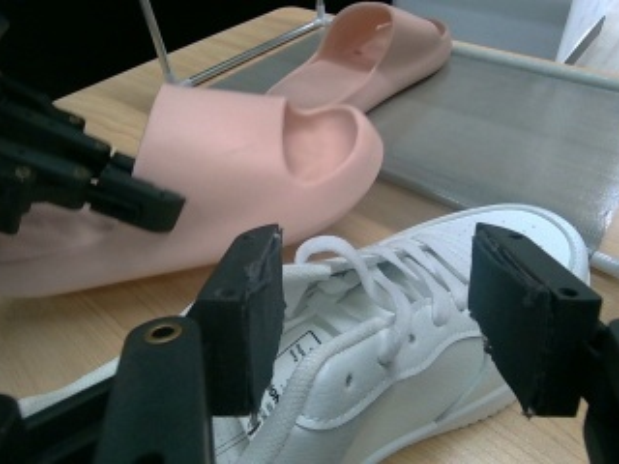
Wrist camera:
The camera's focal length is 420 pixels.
Prompt: the depth at the white sneaker located at <397, 356>? Give it in m. Round it. Reply in plain English.
Response: It's roughly 0.14m from the lens.

Prompt: does the camera sit more than 0.2m from point <451, 163>
Response: Yes

Prompt: Depth check: is point <130, 95> in front of point <349, 122> from the camera's point of view?
Response: No

Prompt: What's the depth to point <478, 39>? Give it in m. Round it. Reply in plain English.
Response: Roughly 1.69m from the viewpoint.

Prompt: Report the depth value at point <521, 24>. Give it in m. Round it. Reply in plain English.
Response: Approximately 1.55m.

Prompt: Estimate how far from the lens point <420, 329> is. Give it in m. Round it. Reply in plain English.
Response: Close to 0.15m.

Prompt: What's the distance to point <385, 352> from the camera position? Give it in m. Round it. Reply in plain English.
Response: Around 0.13m.

Prompt: Measure how far point <130, 95> and the white sneaker located at <397, 356> are from each other. Give it in m. Round it. Reply in plain English.
Response: Looks like 0.48m.

